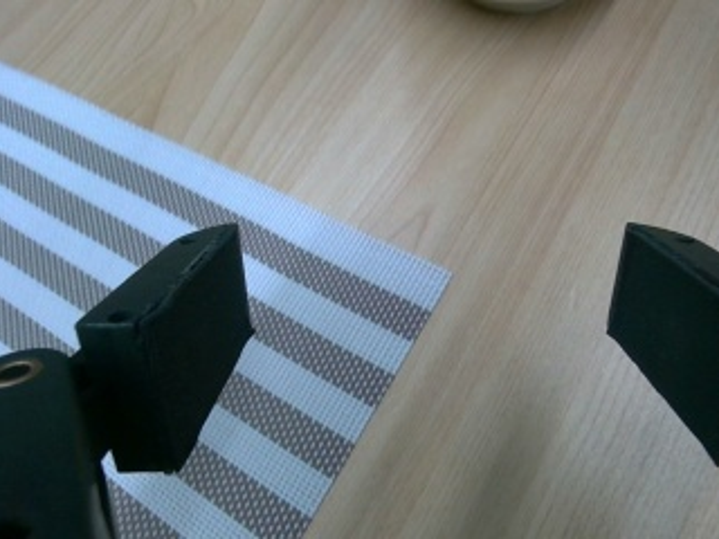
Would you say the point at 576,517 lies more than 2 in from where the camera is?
Yes
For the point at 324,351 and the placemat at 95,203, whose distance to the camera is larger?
The placemat at 95,203
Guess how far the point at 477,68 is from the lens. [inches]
~7.4 in
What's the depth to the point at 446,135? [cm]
~17.8 cm
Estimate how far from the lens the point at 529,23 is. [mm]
~192 mm
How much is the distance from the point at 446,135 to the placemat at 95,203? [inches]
~5.5 in
